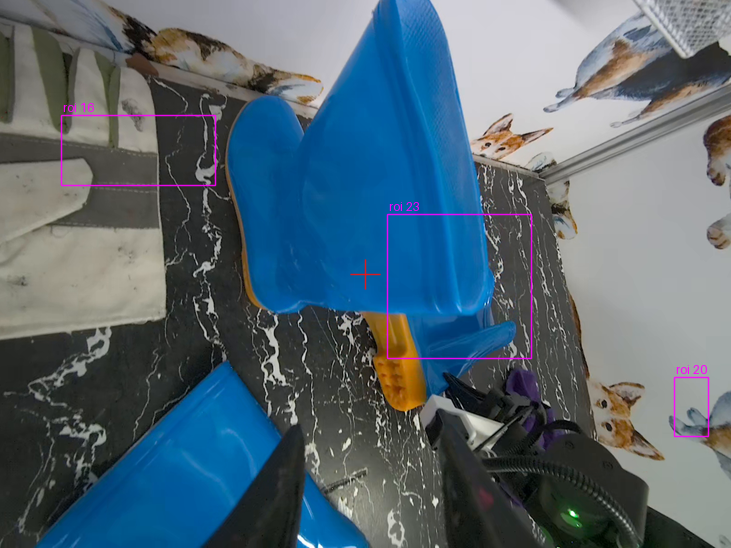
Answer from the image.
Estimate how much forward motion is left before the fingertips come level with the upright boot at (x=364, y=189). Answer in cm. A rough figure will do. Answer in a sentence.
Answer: Along the gripper's pointing direction, the upright boot at (x=364, y=189) lies ahead of the fingertips by 12 centimeters.
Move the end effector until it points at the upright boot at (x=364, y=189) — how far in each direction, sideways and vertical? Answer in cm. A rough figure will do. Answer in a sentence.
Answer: For a straight-on approach to the upright boot at (x=364, y=189), shift the end effector 1 centimeter left and 4 centimeters up.
